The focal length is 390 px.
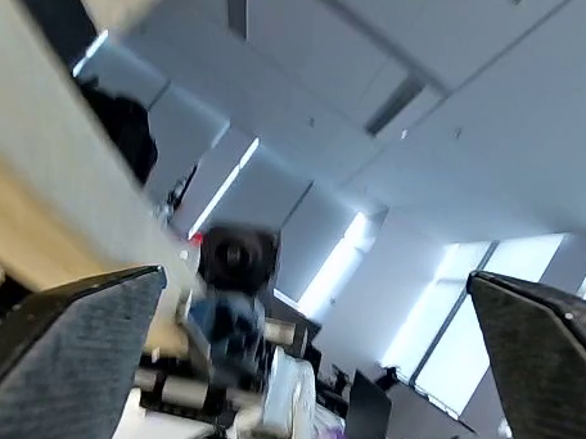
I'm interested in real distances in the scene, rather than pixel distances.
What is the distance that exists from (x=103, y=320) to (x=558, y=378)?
8.2cm

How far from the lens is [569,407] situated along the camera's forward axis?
5.4 centimetres

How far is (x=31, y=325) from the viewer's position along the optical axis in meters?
0.064

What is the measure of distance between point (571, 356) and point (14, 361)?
0.082 m

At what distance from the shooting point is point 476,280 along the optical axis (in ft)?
0.302

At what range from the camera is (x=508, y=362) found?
7.3 centimetres

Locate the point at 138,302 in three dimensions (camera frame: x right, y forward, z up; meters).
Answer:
(-0.035, 0.091, -0.019)

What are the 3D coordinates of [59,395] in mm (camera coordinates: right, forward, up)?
(-37, 62, -28)

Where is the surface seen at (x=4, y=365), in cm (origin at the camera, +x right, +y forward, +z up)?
(-4.0, 5.5, -2.0)

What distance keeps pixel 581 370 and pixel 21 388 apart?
82 mm

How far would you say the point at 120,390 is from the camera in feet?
0.268

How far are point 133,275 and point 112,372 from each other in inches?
0.87

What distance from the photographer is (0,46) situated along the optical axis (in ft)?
0.319

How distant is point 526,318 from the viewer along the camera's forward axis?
6.8 cm

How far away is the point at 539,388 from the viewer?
0.203 feet

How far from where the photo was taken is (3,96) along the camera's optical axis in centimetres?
9.7
